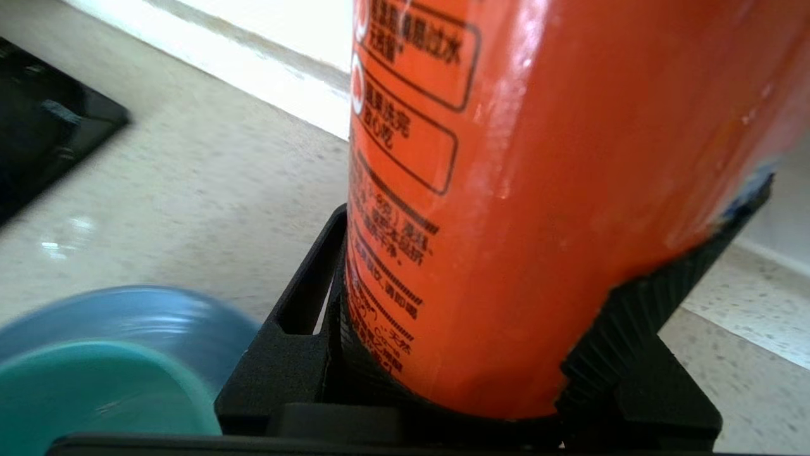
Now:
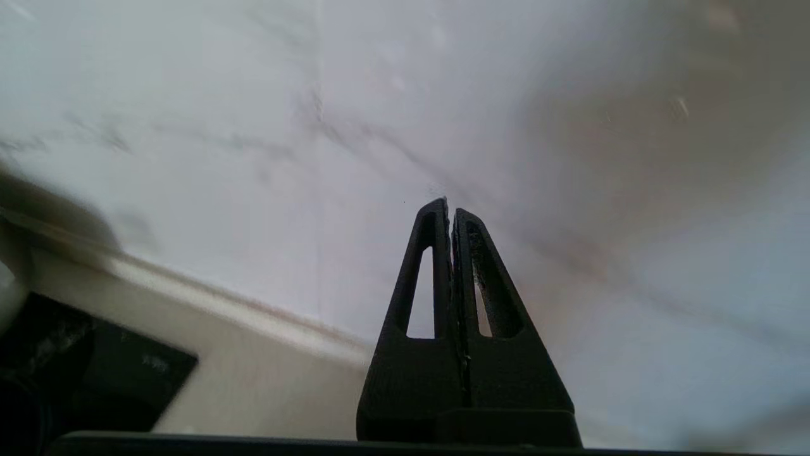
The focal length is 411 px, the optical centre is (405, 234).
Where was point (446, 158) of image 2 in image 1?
out of view
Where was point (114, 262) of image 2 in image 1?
out of view
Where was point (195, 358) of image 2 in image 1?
[127, 115]
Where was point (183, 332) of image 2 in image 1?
[127, 79]
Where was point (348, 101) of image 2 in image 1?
out of view
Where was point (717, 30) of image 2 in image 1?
out of view
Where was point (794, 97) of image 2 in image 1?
out of view
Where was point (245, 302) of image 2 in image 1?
[205, 18]
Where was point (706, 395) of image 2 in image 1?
out of view
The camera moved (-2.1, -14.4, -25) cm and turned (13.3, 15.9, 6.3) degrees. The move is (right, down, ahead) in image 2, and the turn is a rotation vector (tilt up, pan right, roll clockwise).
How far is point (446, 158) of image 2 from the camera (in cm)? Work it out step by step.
Same point in image 1: out of view, so can't triangulate
Depth ≈ 26.8 cm
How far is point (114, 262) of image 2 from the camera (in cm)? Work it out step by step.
Same point in image 1: out of view, so can't triangulate
Depth ≈ 51.2 cm
